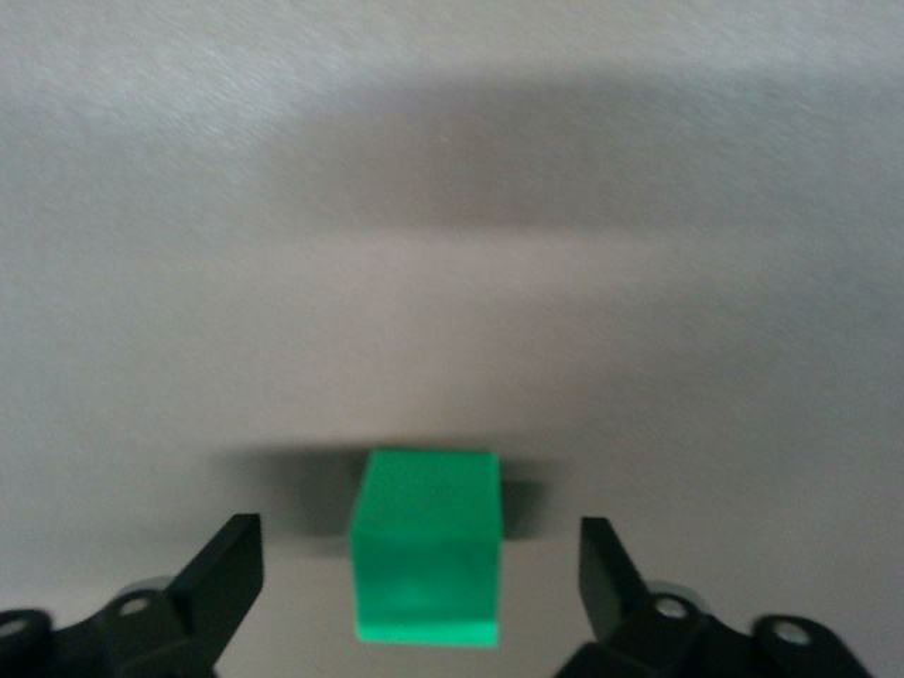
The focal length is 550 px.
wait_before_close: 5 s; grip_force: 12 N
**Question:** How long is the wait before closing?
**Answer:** 5 seconds

**Question:** Say the move that gets the fingers lined up with the green cube near (x=425, y=545). Tell me briefly.
**Answer:** Move 0.1 inches to the right and 0.8 inches up.

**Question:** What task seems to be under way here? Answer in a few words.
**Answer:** Probably picking up or releasing a block

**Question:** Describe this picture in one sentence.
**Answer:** A green block sits on a plain greyish surface between the two open black fingers of a gripper.

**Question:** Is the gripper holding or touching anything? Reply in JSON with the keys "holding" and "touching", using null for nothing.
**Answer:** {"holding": null, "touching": null}

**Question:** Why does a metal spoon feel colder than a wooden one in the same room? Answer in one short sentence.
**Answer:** Metal conducts heat away from your hand faster than wood does.

